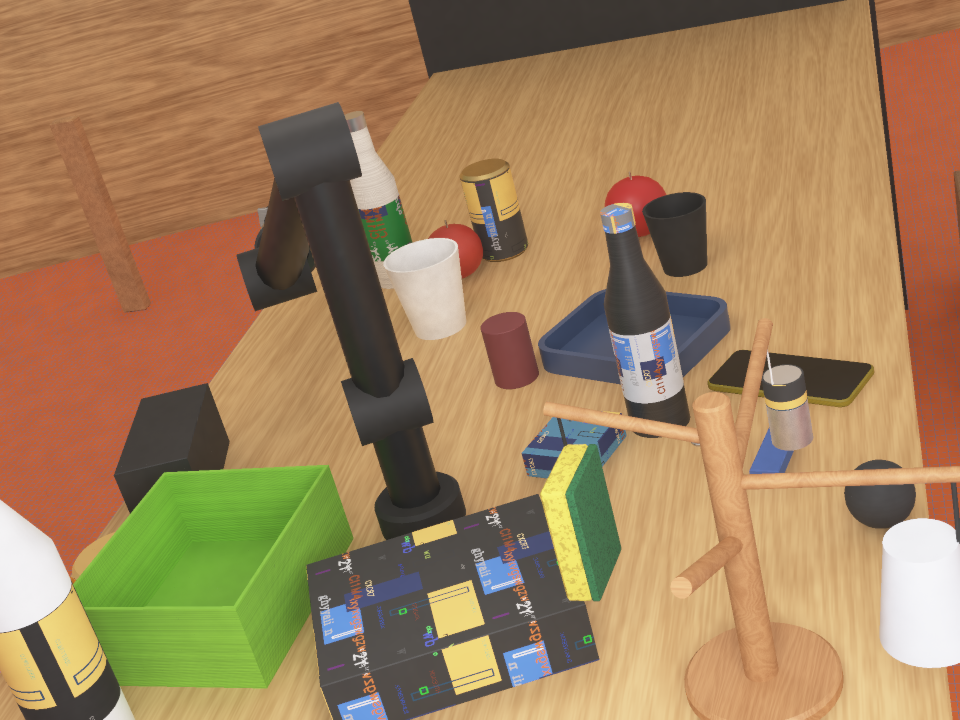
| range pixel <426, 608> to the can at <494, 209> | 79 centimetres. |
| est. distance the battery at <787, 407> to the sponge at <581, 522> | 25 centimetres. |
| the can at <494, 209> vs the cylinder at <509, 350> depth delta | 30 centimetres. |
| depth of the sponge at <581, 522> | 93 centimetres. |
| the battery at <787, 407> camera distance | 109 centimetres. |
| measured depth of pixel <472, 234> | 179 centimetres. |
